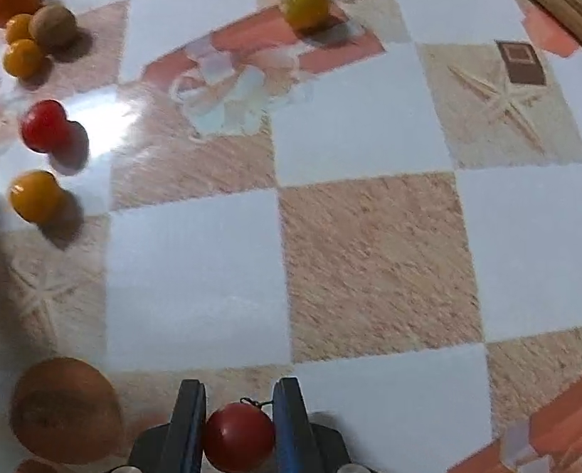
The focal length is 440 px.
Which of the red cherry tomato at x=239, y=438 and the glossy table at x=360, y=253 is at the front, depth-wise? red cherry tomato
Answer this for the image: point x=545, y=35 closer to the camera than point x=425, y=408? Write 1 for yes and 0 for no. 0
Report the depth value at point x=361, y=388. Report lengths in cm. 13.4
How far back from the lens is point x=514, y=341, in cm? 13.4
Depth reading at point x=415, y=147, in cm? 16.0
